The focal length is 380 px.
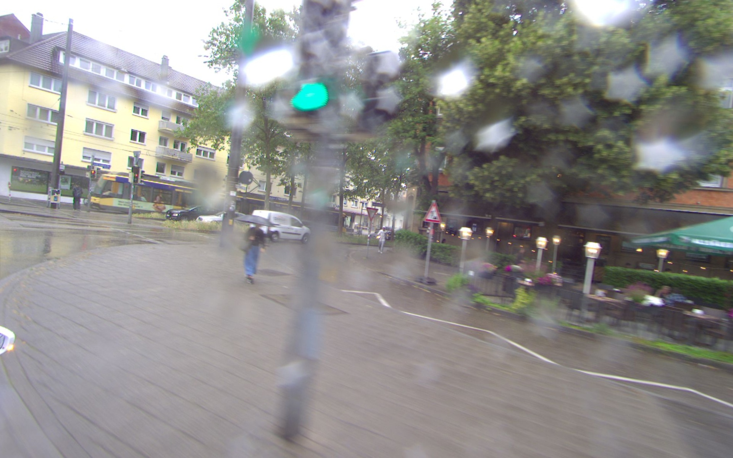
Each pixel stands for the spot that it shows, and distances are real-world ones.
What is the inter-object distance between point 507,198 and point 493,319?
5.90m

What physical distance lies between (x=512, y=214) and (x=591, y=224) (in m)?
3.82

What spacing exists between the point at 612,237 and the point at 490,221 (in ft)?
21.1

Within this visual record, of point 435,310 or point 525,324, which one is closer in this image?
point 435,310

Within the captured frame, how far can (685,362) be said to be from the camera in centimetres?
808

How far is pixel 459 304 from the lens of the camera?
1164 cm

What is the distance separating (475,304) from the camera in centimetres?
1142

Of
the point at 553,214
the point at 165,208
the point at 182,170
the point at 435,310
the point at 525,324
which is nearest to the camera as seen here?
the point at 435,310

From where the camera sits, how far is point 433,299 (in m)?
11.5

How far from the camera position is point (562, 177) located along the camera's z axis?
1449 cm

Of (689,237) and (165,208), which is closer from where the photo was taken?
(689,237)

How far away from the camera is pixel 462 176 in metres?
15.1

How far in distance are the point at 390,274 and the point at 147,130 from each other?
37555mm

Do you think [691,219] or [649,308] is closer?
[649,308]

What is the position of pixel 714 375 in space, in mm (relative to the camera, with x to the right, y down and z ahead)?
(7142, 2702, 7773)

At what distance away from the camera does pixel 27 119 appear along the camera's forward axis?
33.5 m

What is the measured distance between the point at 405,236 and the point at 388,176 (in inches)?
156

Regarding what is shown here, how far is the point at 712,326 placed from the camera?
32.0 ft

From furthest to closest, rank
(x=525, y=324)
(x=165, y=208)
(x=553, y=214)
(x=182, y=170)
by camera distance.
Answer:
(x=182, y=170), (x=165, y=208), (x=553, y=214), (x=525, y=324)

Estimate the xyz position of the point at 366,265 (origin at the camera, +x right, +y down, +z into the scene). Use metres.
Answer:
(-0.10, 1.23, 18.58)

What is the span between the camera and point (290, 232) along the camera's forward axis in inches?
923

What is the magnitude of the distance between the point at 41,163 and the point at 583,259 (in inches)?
1763

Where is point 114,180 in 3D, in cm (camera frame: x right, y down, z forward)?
(-2007, -445, 2977)
